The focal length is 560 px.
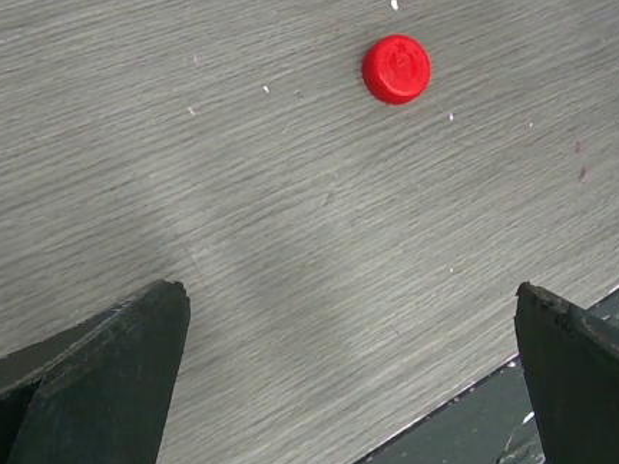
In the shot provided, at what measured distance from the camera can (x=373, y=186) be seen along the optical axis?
266 millimetres

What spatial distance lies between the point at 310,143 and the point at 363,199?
0.04m

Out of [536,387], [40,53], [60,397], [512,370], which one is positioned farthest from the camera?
[512,370]

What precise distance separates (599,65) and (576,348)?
0.867ft

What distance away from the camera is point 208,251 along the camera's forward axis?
24.4 cm

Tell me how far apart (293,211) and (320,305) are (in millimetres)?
44

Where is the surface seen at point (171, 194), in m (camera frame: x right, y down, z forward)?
(-0.057, -0.016, 0.241)

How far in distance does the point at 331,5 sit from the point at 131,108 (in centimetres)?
10.4

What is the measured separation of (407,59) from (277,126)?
70 mm

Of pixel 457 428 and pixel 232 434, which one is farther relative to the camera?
pixel 457 428

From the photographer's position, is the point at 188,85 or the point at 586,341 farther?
the point at 188,85

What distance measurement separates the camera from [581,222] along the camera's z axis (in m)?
0.30

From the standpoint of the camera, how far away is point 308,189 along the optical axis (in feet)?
0.84

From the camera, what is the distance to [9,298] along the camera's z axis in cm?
22.3

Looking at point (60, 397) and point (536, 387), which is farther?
point (536, 387)

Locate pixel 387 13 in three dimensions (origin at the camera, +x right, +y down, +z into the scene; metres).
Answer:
(0.038, -0.107, 0.272)

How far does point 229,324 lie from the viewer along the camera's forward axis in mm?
245

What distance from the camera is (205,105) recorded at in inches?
9.70

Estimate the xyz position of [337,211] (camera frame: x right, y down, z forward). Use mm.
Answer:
(13, -10, 261)

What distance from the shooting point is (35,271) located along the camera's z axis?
0.741 feet

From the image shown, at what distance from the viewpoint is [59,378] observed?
93mm

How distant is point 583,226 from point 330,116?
15.6cm

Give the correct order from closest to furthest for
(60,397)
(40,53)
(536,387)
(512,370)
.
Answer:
1. (60,397)
2. (536,387)
3. (40,53)
4. (512,370)
